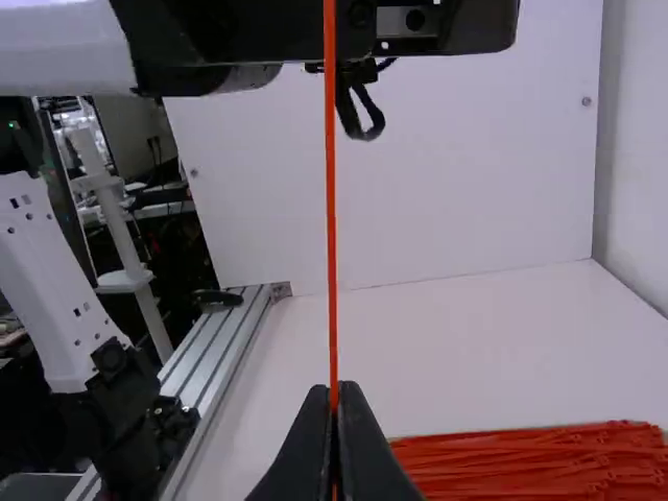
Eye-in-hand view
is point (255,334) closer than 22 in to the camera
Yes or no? no
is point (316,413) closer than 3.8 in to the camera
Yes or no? yes
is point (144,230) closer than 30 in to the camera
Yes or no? no
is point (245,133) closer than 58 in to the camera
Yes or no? yes
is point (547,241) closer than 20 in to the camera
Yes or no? no
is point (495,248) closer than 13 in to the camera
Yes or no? no
